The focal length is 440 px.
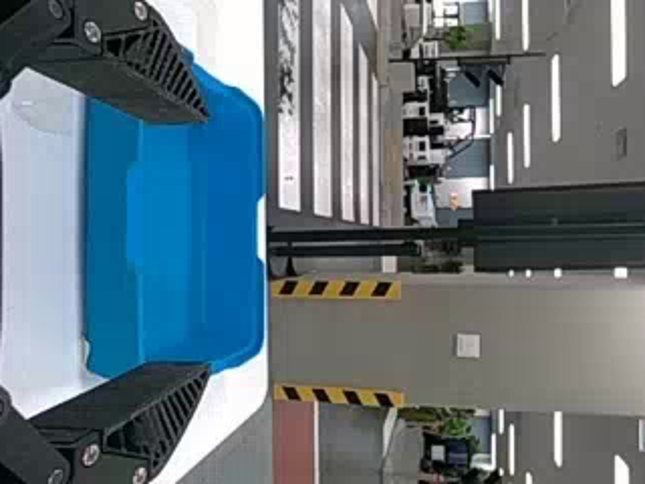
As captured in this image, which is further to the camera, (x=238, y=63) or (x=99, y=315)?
(x=238, y=63)

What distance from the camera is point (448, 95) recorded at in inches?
317.49

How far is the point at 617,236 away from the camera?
152.7cm

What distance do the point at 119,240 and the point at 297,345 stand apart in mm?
2390

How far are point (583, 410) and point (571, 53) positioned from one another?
5.281 metres

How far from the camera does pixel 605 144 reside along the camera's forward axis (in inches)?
170.89

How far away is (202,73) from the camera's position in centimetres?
46.3

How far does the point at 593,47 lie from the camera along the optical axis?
15.552ft

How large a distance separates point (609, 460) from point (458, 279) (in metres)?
3.102

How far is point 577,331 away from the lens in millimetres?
2223

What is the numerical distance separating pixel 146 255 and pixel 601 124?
530.8cm

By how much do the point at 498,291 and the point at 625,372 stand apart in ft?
2.538

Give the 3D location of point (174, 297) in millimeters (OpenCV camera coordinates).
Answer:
(-173, 65, 537)

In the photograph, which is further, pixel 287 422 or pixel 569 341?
pixel 287 422

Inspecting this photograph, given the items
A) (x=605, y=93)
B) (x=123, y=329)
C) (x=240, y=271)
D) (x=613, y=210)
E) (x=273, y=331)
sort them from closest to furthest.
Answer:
(x=123, y=329) < (x=240, y=271) < (x=613, y=210) < (x=273, y=331) < (x=605, y=93)

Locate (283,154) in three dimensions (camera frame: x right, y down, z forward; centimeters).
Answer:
(-25.2, -58.0, 293.0)

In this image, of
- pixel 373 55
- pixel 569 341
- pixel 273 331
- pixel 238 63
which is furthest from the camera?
pixel 373 55

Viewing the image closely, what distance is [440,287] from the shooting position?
7.987ft

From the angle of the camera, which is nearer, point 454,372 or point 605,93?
point 454,372

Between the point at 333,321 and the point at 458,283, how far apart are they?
0.766 m

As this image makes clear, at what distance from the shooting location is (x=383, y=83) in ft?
23.064

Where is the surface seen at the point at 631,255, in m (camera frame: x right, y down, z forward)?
(1.198, 0.051, 1.574)

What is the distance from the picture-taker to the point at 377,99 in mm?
6603
